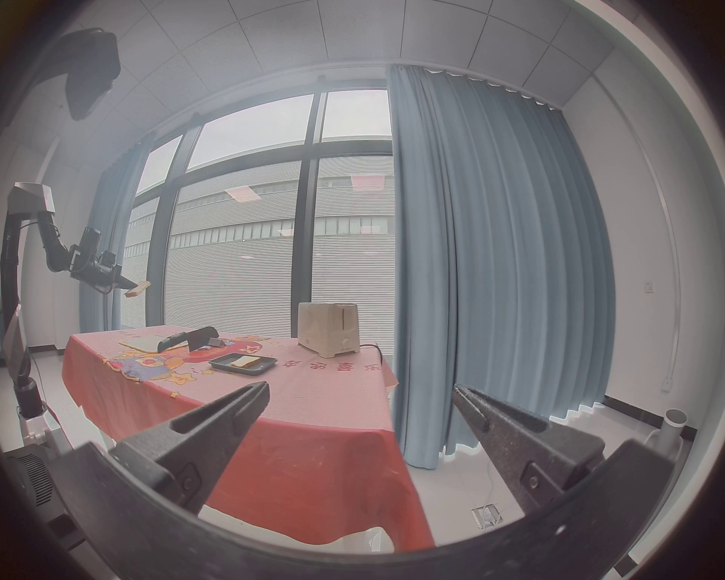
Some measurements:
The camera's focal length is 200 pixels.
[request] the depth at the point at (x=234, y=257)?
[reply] The depth is 49.4 in.
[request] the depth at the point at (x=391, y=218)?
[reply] The depth is 45.7 in.
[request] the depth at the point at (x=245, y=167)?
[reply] The depth is 49.1 in.
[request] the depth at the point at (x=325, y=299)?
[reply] The depth is 46.2 in.
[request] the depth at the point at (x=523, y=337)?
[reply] The depth is 36.8 in.
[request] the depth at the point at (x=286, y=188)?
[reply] The depth is 48.8 in.
